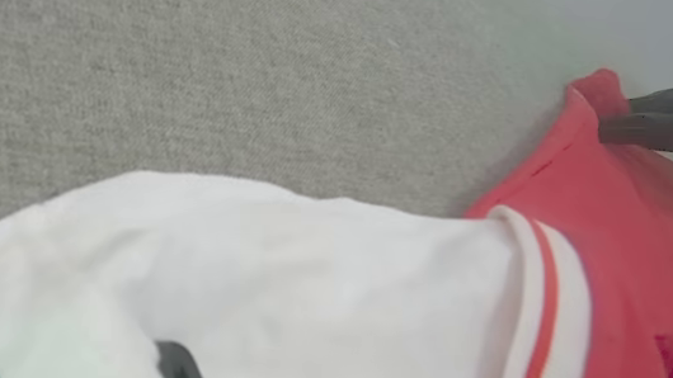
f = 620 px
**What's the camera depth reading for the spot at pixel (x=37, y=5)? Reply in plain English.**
From the viewpoint of this photo, the spot at pixel (x=37, y=5) is 13.9 centimeters away.

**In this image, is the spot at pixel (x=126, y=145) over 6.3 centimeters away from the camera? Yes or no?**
Yes.

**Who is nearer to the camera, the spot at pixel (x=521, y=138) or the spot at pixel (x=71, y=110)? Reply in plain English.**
Comparing the spot at pixel (x=521, y=138) and the spot at pixel (x=71, y=110), the smaller distance from the camera belongs to the spot at pixel (x=71, y=110).

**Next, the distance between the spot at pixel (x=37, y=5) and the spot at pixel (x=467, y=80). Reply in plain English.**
The direct distance between the spot at pixel (x=37, y=5) and the spot at pixel (x=467, y=80) works out to 17.3 centimeters.

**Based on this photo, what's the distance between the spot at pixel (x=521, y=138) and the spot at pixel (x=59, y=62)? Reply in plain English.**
A string stretched from the spot at pixel (x=521, y=138) to the spot at pixel (x=59, y=62) would measure 19.0 centimeters.

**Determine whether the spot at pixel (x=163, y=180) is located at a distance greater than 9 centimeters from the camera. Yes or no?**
Yes.

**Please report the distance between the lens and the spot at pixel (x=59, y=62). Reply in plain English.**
The range from the camera to the spot at pixel (x=59, y=62) is 13.3 centimeters.

